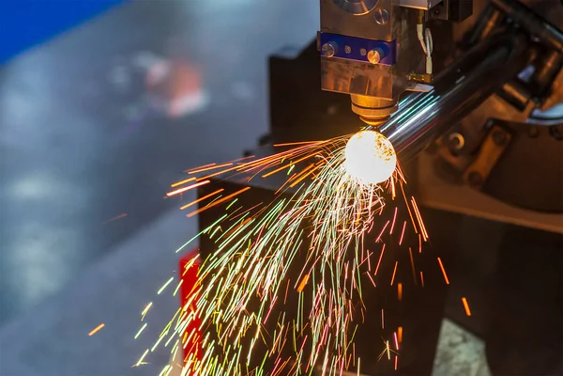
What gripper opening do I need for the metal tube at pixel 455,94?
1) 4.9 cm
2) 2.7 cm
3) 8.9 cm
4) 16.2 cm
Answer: 1) 4.9 cm
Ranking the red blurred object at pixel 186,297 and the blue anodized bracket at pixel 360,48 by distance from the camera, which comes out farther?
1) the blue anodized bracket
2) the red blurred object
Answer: 2) the red blurred object
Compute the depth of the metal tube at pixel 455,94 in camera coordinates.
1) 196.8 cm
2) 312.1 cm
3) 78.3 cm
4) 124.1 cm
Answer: 4) 124.1 cm
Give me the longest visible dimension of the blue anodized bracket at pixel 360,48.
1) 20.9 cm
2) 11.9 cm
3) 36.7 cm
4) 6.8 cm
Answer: 4) 6.8 cm
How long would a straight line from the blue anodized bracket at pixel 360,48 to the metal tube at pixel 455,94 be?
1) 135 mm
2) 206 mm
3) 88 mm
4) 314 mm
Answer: 2) 206 mm
